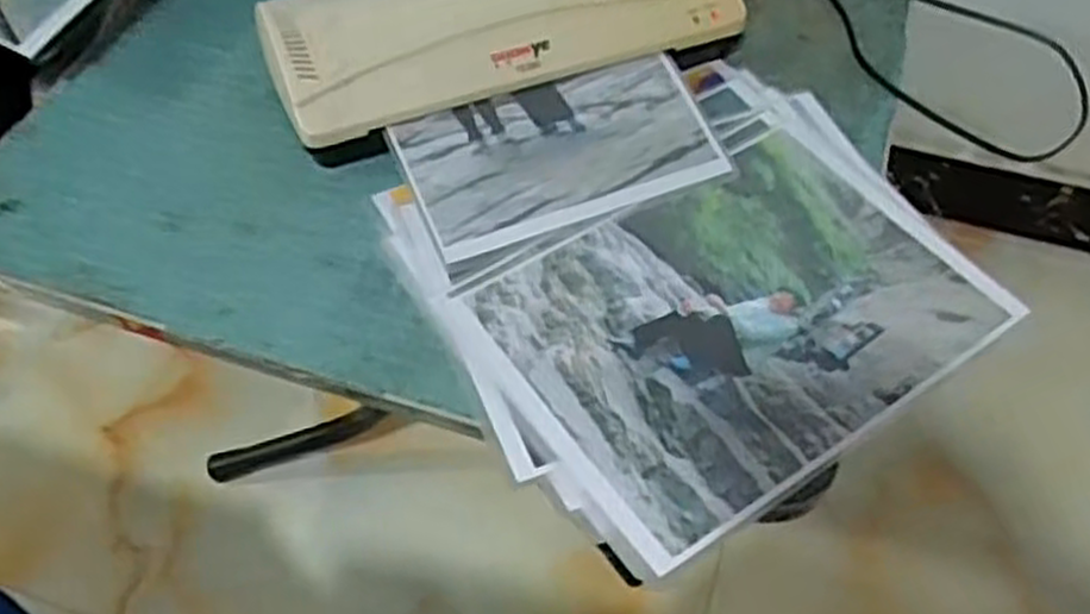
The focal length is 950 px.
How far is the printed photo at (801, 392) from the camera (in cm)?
58.6
